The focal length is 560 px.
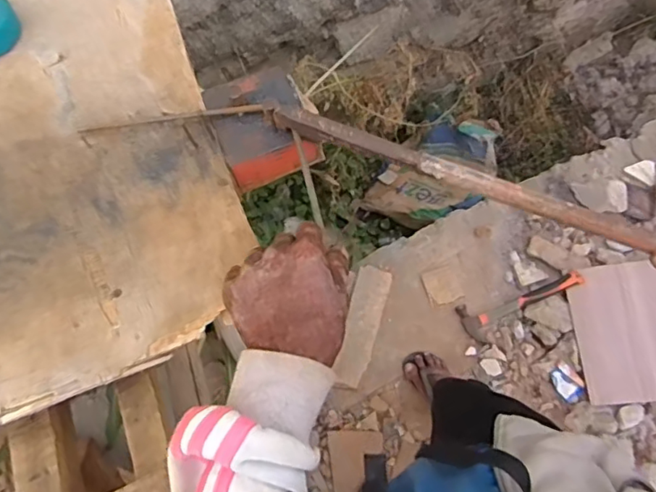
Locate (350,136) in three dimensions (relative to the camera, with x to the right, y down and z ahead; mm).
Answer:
(21, -103, 521)

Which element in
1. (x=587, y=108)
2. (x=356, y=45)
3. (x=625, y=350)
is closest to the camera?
(x=625, y=350)

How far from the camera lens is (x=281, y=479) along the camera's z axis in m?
0.356

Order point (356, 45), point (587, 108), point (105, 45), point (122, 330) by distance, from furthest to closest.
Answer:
point (587, 108)
point (356, 45)
point (105, 45)
point (122, 330)

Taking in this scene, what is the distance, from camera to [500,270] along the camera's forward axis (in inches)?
60.23

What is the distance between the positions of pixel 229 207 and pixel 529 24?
1887 millimetres

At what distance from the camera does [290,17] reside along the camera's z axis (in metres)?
1.573

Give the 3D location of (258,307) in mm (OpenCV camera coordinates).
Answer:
(-51, 45, 411)

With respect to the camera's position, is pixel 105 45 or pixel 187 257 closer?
pixel 187 257

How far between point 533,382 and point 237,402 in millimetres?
1202

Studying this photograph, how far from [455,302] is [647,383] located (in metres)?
0.490

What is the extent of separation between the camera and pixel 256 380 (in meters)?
0.377

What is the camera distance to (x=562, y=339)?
4.661ft

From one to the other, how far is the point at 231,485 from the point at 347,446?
1066 mm

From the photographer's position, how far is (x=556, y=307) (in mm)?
1447

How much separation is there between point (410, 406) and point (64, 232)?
41.71 inches

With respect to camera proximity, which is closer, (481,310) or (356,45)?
(481,310)

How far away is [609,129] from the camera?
218.6 centimetres

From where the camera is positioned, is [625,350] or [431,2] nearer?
[625,350]

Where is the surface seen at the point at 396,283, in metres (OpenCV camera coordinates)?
(0.186, 0.100, 1.515)

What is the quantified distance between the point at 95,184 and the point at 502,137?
5.965ft

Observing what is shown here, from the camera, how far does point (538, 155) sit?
6.738 ft

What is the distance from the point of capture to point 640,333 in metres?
1.376
